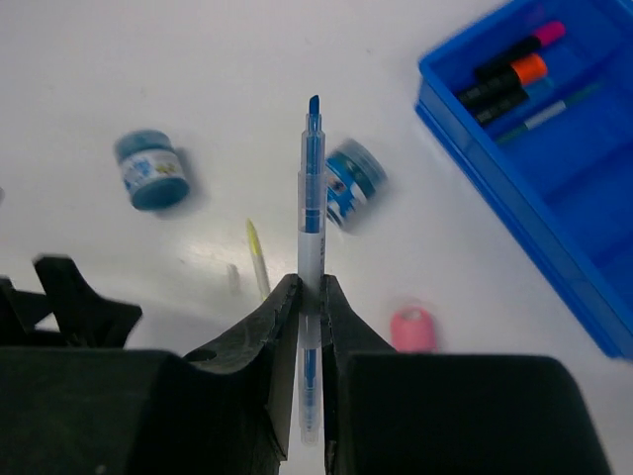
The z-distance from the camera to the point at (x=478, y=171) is 403 mm.
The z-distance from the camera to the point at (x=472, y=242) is 414 mm.
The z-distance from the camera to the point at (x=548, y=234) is 345 mm.
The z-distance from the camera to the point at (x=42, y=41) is 543 mm.
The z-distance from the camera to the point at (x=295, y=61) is 486 mm.
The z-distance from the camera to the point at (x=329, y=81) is 474 mm.
